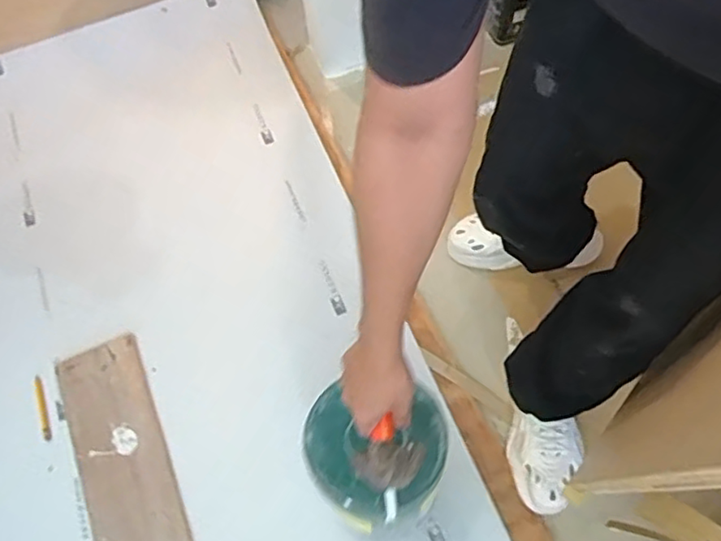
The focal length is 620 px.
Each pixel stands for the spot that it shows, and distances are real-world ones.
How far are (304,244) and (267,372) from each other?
25.5 cm

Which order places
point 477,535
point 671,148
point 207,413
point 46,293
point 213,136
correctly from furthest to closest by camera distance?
point 213,136 > point 46,293 > point 207,413 > point 477,535 > point 671,148

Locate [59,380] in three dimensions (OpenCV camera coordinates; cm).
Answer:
(-51.6, 18.9, 106.8)

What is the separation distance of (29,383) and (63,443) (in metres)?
0.12

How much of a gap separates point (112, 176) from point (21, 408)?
0.49 meters

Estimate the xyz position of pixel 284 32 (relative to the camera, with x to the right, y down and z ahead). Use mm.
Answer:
(-175, -548, 1439)

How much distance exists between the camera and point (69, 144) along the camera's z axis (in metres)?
1.32

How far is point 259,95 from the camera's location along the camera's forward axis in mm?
1365

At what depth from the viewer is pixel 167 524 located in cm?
95.9

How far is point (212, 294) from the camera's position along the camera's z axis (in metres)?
1.16

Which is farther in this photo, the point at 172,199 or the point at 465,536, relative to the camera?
the point at 172,199

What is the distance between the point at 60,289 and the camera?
115.8 centimetres

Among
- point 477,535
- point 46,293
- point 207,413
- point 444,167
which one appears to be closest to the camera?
point 444,167

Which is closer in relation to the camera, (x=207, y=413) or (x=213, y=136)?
(x=207, y=413)

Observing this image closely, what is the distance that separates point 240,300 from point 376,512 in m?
0.55

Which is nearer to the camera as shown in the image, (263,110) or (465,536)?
(465,536)

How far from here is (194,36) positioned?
1.42 m

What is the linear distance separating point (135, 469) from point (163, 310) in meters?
0.29

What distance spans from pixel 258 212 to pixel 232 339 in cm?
26.4

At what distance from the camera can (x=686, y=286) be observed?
59.4cm

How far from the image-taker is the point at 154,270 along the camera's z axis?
3.923 feet

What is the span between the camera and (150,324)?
3.729ft

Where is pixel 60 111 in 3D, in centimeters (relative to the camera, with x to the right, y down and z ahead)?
(-64.4, -34.1, 133.9)
